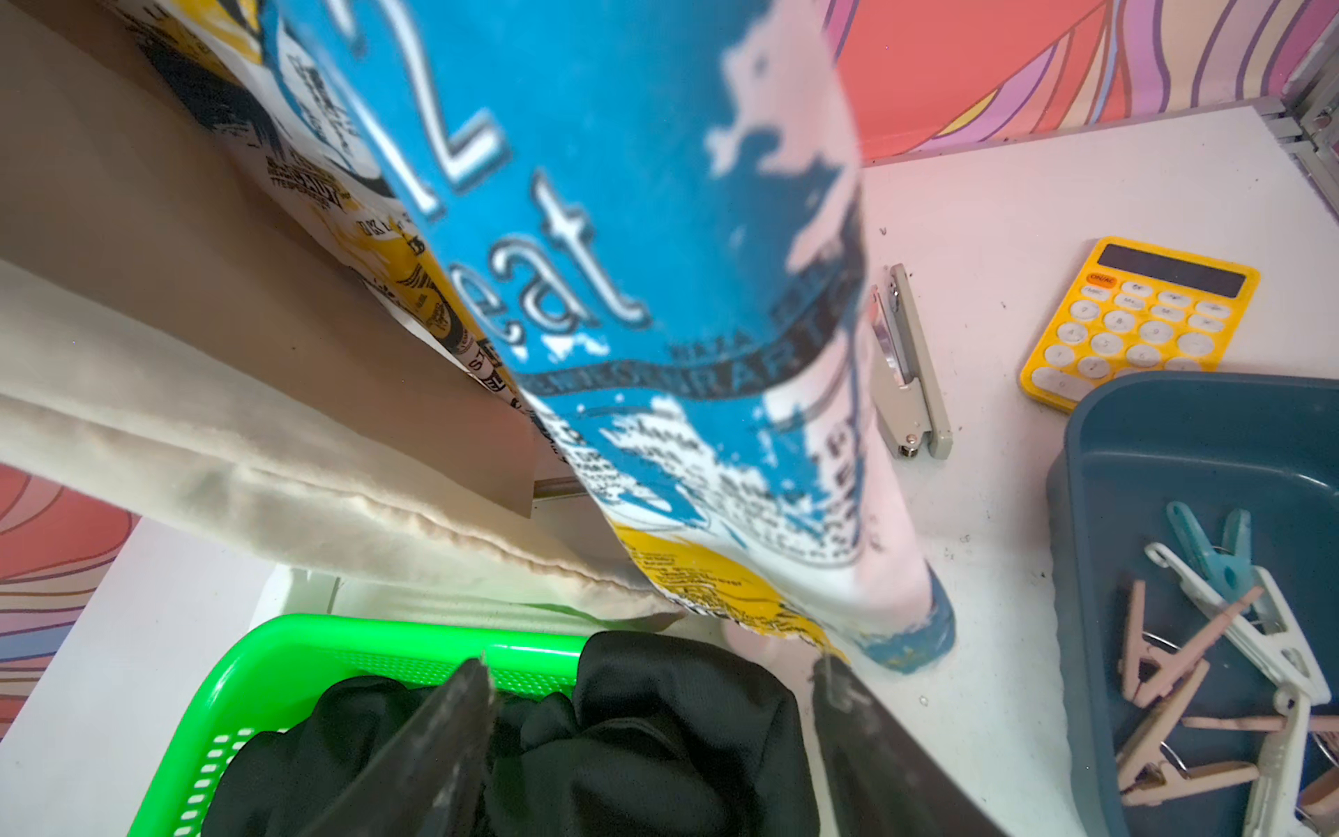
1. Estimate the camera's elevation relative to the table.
34.5 cm
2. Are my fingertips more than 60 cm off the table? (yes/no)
no
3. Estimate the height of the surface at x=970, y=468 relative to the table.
0.0 cm
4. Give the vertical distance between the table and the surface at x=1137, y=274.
1.7 cm
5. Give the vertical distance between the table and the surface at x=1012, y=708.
0.0 cm
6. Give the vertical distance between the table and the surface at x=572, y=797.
12.9 cm
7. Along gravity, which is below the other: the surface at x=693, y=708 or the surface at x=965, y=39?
the surface at x=965, y=39
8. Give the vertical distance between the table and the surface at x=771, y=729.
10.6 cm
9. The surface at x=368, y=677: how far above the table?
3.7 cm
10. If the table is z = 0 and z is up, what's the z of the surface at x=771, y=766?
10.0 cm
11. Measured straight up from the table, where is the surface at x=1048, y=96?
1.6 cm
